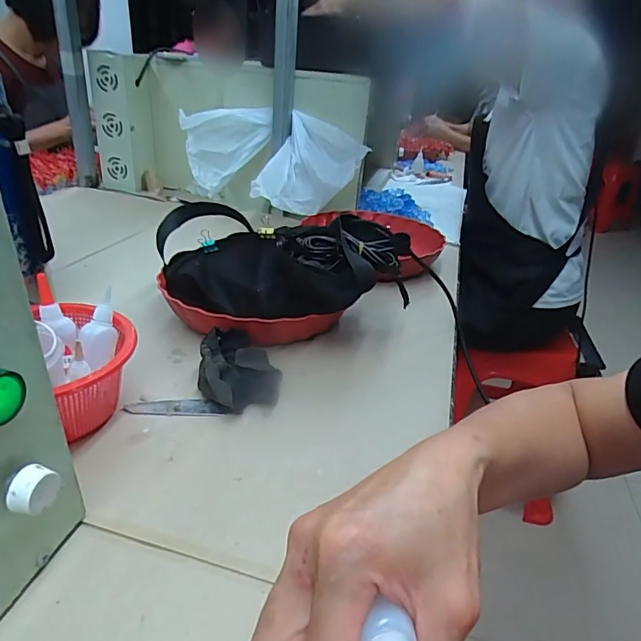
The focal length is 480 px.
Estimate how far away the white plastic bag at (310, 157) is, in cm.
88.8
